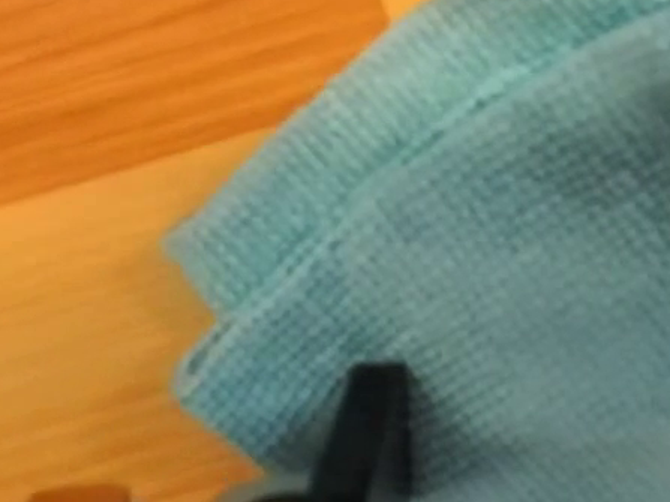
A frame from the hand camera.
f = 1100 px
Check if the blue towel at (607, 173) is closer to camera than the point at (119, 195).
yes
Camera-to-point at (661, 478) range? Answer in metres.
It's 0.151 m away.
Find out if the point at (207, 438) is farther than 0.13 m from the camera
yes
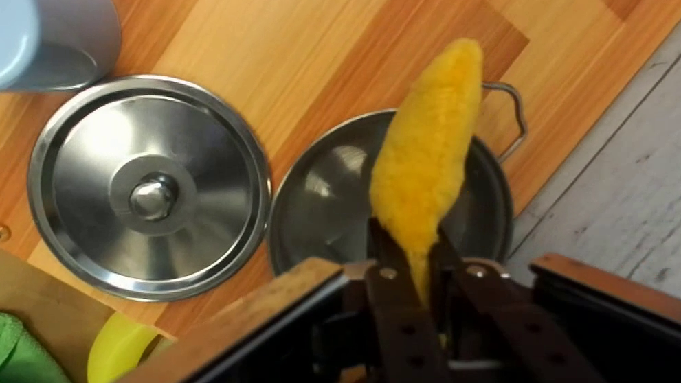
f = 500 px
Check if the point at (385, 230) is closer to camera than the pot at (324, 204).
yes
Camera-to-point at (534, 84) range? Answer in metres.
It's 0.224 m away.
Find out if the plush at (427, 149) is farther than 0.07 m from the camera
yes
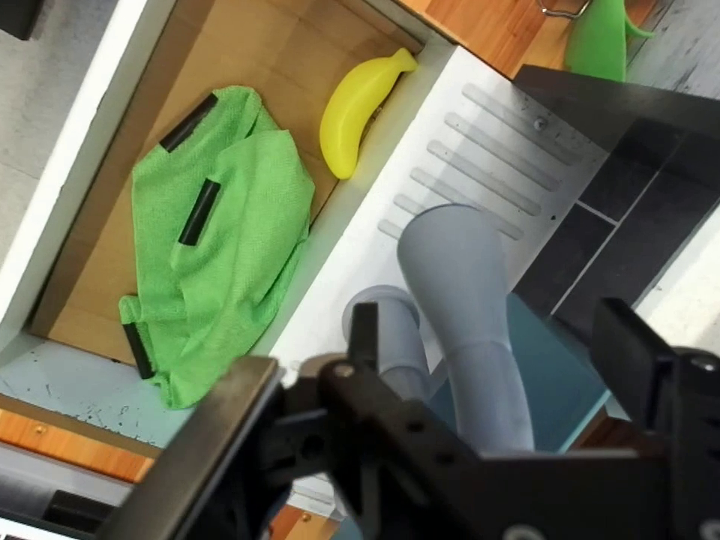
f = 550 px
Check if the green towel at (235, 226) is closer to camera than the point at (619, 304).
no
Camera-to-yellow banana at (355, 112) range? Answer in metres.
It's 0.379 m away.
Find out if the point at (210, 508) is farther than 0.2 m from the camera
no
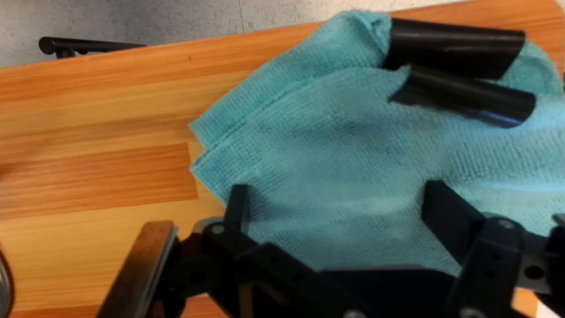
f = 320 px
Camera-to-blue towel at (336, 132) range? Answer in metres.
It's 0.145 m away.
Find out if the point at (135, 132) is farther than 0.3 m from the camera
no
